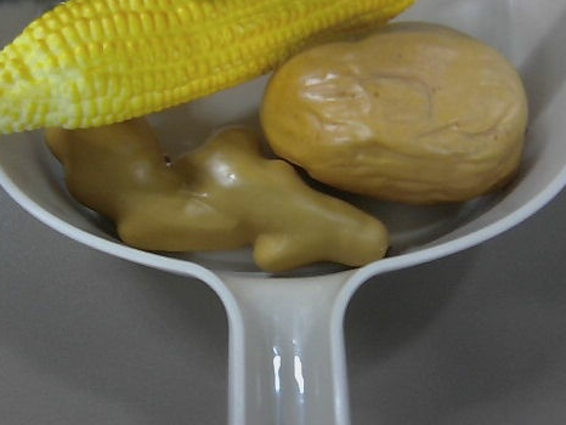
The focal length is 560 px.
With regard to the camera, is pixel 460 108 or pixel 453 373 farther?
pixel 453 373

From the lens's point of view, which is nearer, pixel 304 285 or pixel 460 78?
pixel 304 285

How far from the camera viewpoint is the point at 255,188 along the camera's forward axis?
19.7 cm

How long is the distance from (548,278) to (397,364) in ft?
0.217

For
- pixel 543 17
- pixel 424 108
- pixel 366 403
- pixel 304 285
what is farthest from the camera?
pixel 543 17

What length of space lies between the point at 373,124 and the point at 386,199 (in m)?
0.033

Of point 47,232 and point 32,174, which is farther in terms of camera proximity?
point 47,232

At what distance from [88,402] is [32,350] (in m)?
0.029

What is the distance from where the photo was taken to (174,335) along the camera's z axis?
210 mm

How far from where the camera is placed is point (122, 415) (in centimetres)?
20.2

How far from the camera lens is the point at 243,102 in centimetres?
23.3

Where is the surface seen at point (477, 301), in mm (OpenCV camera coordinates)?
(72, 33, 216)

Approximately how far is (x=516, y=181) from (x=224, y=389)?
0.417 ft

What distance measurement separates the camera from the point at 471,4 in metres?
0.250

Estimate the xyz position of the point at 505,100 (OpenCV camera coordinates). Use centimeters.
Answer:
(7.2, -3.6, 18.6)

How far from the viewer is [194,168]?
0.659 feet

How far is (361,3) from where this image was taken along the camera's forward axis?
0.205 metres

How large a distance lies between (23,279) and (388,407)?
0.473 feet

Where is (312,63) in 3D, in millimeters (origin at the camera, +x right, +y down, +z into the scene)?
(10, -50, 189)

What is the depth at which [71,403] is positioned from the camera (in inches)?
7.97

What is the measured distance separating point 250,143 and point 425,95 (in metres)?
0.062

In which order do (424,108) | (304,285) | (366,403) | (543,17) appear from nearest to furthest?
(304,285)
(424,108)
(366,403)
(543,17)

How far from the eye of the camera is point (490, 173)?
0.190 metres
